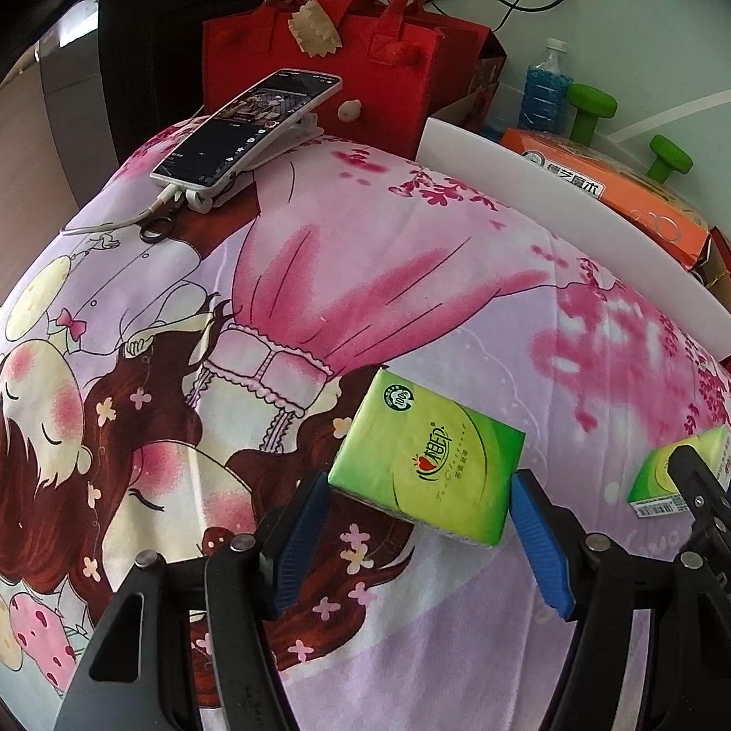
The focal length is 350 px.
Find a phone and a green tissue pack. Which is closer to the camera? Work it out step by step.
Phone: at (231, 140), depth ~ 17.2 cm
Green tissue pack: at (419, 455), depth ~ 11.6 cm
Compare the depths: 11.6 < 17.2
Closer to the camera: green tissue pack
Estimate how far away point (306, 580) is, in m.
0.119
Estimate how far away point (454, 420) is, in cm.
12.5
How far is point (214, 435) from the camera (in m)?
0.131
